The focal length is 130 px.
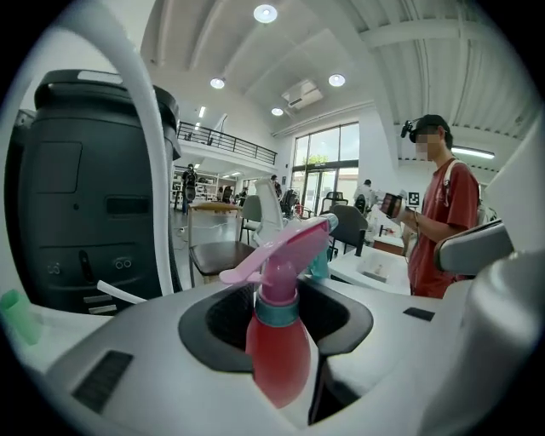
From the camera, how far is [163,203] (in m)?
0.11

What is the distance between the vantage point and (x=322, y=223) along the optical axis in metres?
0.10

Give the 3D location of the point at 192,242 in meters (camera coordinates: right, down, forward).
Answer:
(-0.532, 0.170, 0.758)

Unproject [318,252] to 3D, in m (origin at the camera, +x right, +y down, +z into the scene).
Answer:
(0.038, 0.030, 0.103)

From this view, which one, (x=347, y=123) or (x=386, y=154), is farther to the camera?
(x=347, y=123)

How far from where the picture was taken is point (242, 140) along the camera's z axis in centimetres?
527.3

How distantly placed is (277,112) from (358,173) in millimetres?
4146

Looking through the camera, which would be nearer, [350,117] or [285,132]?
[350,117]

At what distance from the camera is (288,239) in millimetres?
90

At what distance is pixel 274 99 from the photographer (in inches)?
171.67

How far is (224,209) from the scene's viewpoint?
875mm

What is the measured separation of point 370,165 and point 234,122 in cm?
567.4

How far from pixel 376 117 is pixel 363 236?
202.31 inches

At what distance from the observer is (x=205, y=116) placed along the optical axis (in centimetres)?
418.1

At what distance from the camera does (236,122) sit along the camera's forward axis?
192.57 inches

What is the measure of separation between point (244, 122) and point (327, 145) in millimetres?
3834

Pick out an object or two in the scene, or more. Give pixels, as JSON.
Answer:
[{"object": "spray bottle", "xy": [278, 350]}]

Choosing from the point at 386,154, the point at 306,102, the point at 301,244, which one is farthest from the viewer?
the point at 306,102
